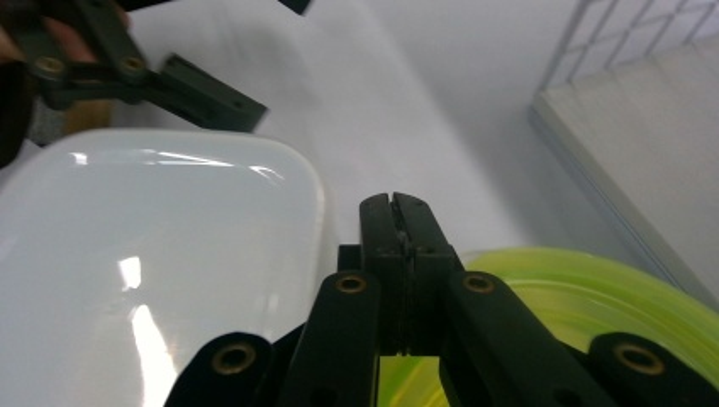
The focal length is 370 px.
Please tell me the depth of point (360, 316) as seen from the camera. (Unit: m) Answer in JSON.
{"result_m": 0.062}
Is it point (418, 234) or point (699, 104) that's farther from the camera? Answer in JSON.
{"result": "point (699, 104)"}
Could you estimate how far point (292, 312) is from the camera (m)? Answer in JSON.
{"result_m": 0.164}
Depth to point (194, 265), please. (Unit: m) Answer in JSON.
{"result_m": 0.176}
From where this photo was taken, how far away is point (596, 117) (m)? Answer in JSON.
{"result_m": 0.181}
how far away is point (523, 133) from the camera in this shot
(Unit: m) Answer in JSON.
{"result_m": 0.198}
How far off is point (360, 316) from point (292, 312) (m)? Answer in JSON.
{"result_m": 0.110}
